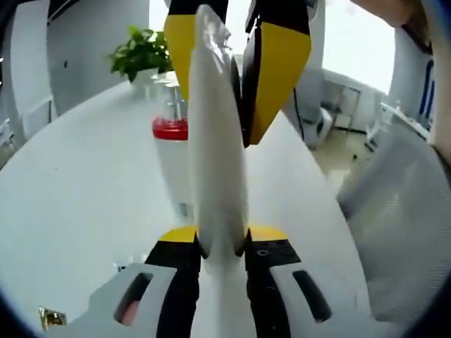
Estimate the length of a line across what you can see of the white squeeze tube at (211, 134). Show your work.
True size ~ 1.8 cm
Opposite edges: (188, 136), (241, 132)
Size in pixels = sqrt((241 - 188)**2 + (136 - 132)**2) = 53 px
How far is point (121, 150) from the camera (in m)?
0.338
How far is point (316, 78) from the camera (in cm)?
118.3
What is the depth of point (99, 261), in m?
0.135
